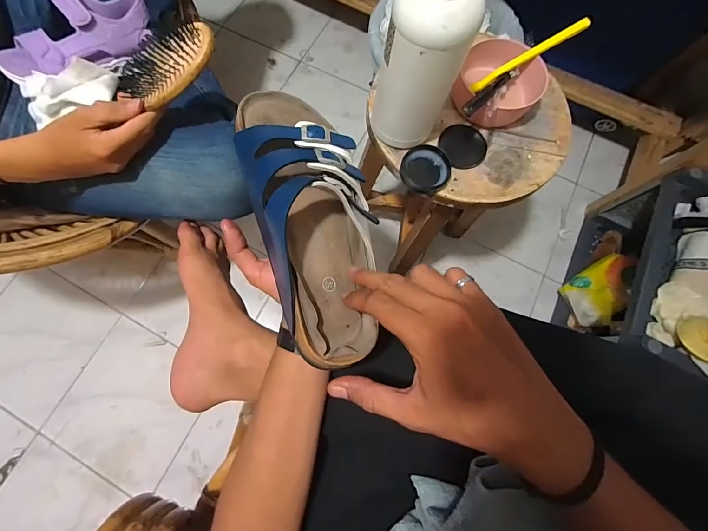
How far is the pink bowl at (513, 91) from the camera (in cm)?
49.6
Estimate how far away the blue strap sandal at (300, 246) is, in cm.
31.7
